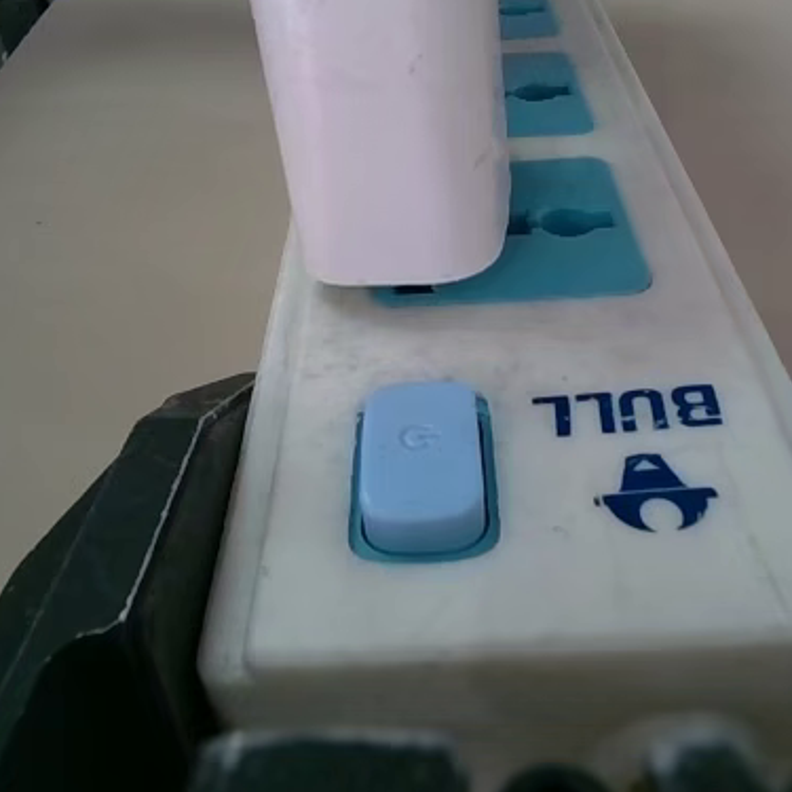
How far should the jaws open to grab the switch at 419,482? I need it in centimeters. 1.1 cm.
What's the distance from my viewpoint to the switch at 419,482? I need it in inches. 2.8 in.
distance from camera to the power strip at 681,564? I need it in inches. 2.7 in.
